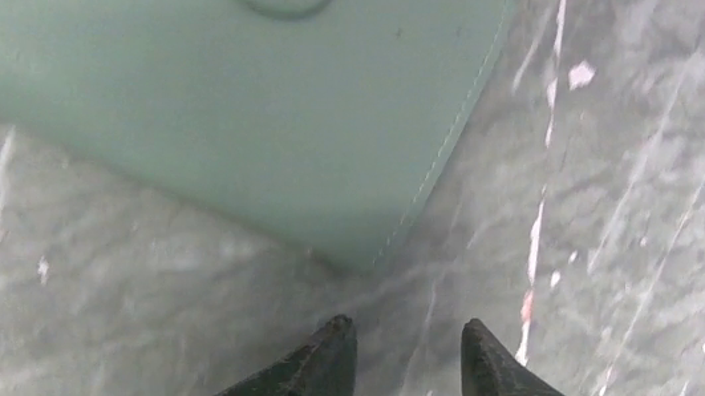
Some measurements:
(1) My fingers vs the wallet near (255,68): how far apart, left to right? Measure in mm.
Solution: left 30
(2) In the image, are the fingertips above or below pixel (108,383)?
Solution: above
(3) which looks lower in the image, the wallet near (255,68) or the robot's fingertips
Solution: the robot's fingertips
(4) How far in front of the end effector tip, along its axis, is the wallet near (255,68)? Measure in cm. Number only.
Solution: 2.5
